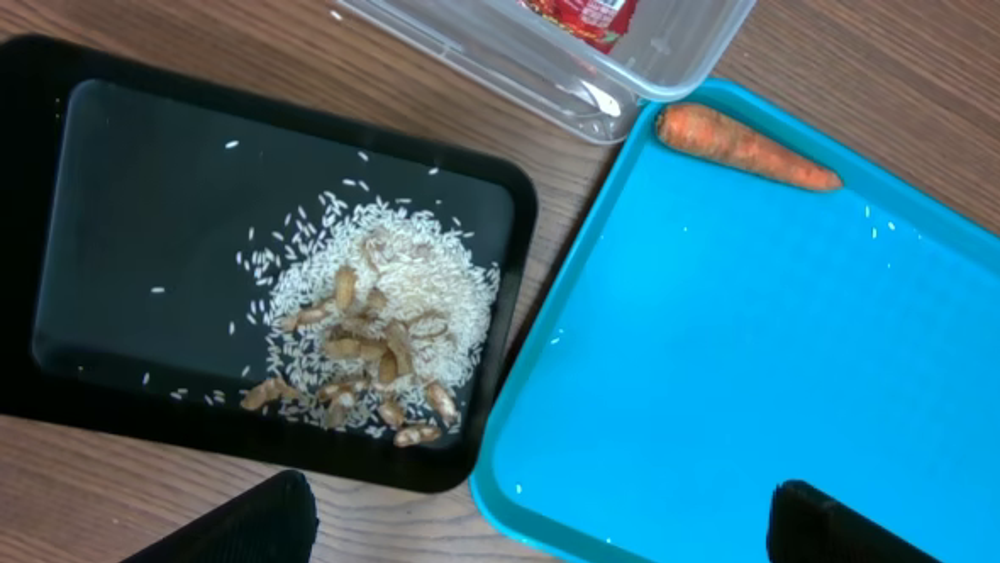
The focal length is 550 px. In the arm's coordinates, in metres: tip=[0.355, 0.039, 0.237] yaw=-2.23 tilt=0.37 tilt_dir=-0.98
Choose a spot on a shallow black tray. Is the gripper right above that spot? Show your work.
Shallow black tray: at (102, 168)
Where the gripper would land: (493, 320)
Gap right in the image: about -0.214 m
Gap up in the image: about 0.083 m
Image right, in the arm's axes = (cos(yaw), sin(yaw)) = (cos(-2.23), sin(-2.23)) = (-0.612, -0.790)
Image up, in the arm's axes = (-sin(yaw), cos(yaw)) = (0.790, -0.612)
Move = gap right * image right + gap up * image up = -0.214 * (-0.612, -0.790) + 0.083 * (0.790, -0.612) = (0.197, 0.118) m
Goal = tip + move = (0.355, 0.039) + (0.197, 0.118) = (0.552, 0.157) m
Distance to move = sqrt(0.197^2 + 0.118^2) = 0.230 m
Lined up (within 0.02 m)? 0.230 >= 0.02, so no
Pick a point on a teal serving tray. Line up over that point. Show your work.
Teal serving tray: at (814, 390)
Where the gripper would land: (493, 320)
Gap right in the image: about 0.211 m
Gap up in the image: about -0.048 m
Image right, in the arm's axes = (cos(yaw), sin(yaw)) = (cos(-2.23), sin(-2.23)) = (-0.612, -0.790)
Image up, in the arm's axes = (-sin(yaw), cos(yaw)) = (0.790, -0.612)
Move = gap right * image right + gap up * image up = 0.211 * (-0.612, -0.790) + (-0.048) * (0.790, -0.612) = (-0.167, -0.137) m
Goal = tip + move = (0.355, 0.039) + (-0.167, -0.137) = (0.188, -0.098) m
Distance to move = sqrt((-0.167)^2 + (-0.137)^2) = 0.216 m
Lined up to begin with (within 0.02 m)? 0.216 >= 0.02, so no
